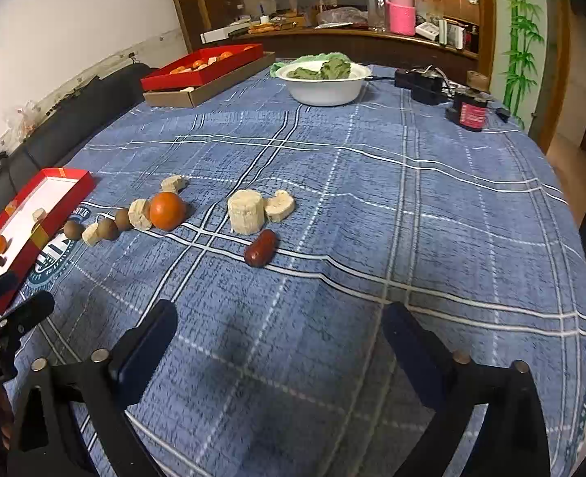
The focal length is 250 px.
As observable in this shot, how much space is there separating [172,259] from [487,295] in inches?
9.60

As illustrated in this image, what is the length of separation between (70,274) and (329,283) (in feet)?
0.853

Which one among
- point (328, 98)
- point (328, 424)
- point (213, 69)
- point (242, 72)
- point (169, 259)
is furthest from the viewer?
point (242, 72)

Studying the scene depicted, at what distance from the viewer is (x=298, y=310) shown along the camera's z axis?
0.150 meters

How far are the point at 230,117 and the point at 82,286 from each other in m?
0.308

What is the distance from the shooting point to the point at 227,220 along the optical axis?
208 millimetres

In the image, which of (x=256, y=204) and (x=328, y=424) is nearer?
(x=328, y=424)

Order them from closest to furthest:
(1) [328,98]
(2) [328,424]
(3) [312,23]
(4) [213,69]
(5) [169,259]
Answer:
(2) [328,424], (5) [169,259], (1) [328,98], (4) [213,69], (3) [312,23]

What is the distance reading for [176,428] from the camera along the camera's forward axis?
10.4cm

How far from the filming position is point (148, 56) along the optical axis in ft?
3.484

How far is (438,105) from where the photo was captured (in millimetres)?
337

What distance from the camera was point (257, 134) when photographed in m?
0.301

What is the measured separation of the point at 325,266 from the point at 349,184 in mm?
89

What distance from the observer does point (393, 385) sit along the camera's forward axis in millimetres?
114

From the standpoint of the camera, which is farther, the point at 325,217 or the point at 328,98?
the point at 328,98

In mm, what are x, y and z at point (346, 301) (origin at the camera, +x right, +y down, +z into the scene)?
(34, 39, 151)

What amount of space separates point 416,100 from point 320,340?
1.353 feet

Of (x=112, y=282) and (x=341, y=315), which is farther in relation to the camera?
(x=112, y=282)

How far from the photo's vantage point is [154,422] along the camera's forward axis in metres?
0.105

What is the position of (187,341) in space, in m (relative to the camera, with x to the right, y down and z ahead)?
(-0.067, 0.067, 0.142)

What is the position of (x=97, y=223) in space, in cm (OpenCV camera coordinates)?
(-21.2, -1.6, 21.3)

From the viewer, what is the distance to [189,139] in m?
0.321

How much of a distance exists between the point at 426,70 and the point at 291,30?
63.6cm
